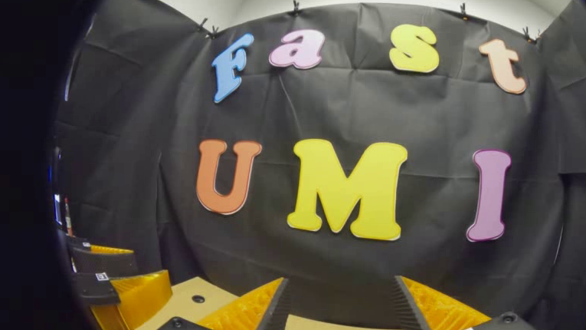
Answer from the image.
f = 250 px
From the camera's point of view, which is nearer: the spot at x=211, y=193 or the spot at x=355, y=249? Use a full sentence. -> Weighing the spot at x=211, y=193 against the spot at x=355, y=249 for camera distance, the nearer is the spot at x=355, y=249.
Relative to the camera, is the spot at x=415, y=37 farther off than the spot at x=500, y=223? -> Yes.
Report the depth value at the spot at x=341, y=239. (Unit: inches) Use a full sentence. -> The image puts the spot at x=341, y=239 at a depth of 30.1 inches.
